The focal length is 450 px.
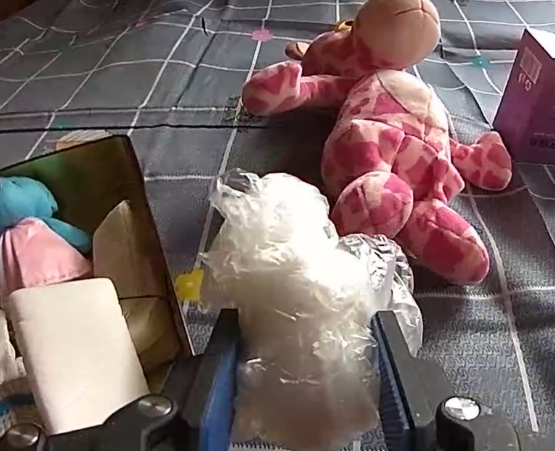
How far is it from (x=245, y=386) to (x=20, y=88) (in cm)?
55.3

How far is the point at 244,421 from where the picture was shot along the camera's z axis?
0.365ft

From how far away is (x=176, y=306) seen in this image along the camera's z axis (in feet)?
0.717

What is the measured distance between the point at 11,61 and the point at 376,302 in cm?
67.3

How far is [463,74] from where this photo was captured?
0.520m

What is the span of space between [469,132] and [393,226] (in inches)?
9.06

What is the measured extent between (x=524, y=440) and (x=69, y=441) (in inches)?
3.48

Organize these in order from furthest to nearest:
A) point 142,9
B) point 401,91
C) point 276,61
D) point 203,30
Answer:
point 142,9, point 203,30, point 276,61, point 401,91

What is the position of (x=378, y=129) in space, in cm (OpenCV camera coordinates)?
(6.1, -5.8, 26.1)

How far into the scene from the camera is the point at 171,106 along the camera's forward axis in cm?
43.4

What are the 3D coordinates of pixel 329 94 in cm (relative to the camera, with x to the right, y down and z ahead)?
(4.0, -10.3, 33.9)

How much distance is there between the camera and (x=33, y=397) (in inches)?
7.38

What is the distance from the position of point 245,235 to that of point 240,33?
1.698 feet

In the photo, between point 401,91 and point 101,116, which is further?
point 101,116

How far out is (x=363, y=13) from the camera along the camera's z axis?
0.341 metres

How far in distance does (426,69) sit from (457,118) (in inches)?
6.09

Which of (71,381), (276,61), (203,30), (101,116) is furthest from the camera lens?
(203,30)

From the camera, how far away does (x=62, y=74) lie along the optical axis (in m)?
0.515

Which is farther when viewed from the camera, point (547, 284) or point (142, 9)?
point (142, 9)

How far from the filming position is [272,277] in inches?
4.55

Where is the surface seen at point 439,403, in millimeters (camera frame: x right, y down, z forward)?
(32, 36, 79)

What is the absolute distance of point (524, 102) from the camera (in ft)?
1.124

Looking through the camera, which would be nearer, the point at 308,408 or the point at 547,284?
the point at 308,408
